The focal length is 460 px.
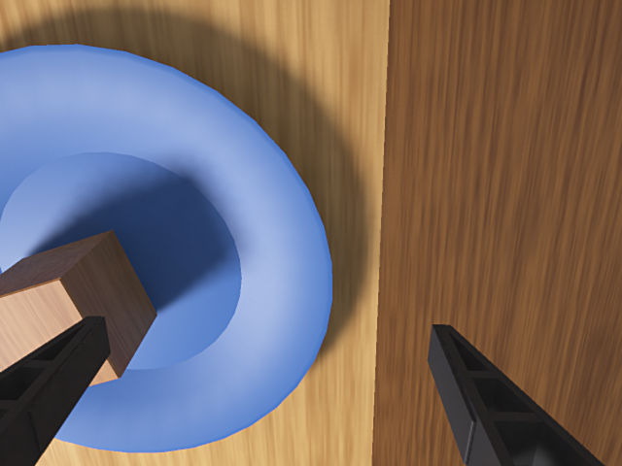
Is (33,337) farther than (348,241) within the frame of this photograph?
No

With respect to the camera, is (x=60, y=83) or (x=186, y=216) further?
(x=186, y=216)

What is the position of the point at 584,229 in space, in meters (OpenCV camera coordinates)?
(0.138, -0.002, 0.235)

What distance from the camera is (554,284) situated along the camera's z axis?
247 mm

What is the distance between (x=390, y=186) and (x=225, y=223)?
8.3 centimetres

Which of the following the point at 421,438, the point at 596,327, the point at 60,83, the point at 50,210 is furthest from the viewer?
the point at 421,438

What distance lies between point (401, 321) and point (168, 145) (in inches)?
6.01

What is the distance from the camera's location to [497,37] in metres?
0.201

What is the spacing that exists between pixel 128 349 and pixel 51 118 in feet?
0.360

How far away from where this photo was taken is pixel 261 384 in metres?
0.254

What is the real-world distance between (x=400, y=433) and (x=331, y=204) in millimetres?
157

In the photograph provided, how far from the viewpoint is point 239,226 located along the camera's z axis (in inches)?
9.03

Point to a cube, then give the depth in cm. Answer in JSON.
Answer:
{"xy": [71, 296], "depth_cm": 18.9}

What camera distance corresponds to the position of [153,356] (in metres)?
0.263

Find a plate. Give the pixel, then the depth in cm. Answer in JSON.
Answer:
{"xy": [178, 232], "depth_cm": 23.4}

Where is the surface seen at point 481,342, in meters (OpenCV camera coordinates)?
(0.096, 0.062, 0.261)

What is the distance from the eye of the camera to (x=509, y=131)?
8.52 inches

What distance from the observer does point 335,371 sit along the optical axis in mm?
270

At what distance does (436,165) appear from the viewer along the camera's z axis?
0.732ft
